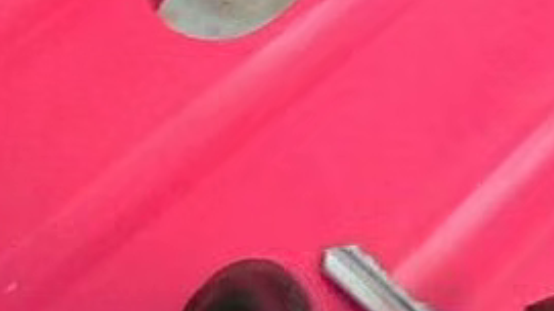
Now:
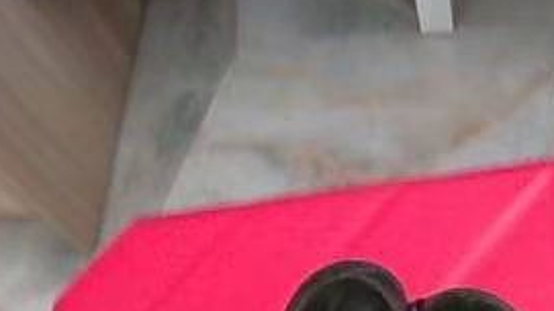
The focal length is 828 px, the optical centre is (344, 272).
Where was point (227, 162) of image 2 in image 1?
out of view
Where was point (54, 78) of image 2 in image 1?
out of view
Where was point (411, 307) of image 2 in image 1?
on the gripper
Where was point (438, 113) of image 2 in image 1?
out of view
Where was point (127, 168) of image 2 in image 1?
out of view
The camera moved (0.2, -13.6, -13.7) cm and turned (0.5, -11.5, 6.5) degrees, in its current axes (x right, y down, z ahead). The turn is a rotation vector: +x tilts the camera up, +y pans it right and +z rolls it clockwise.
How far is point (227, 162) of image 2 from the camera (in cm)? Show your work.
Match in image 1: out of view, so can't triangulate
Depth ≈ 90.3 cm
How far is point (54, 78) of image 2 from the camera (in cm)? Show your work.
Match in image 1: out of view, so can't triangulate
Depth ≈ 80.3 cm
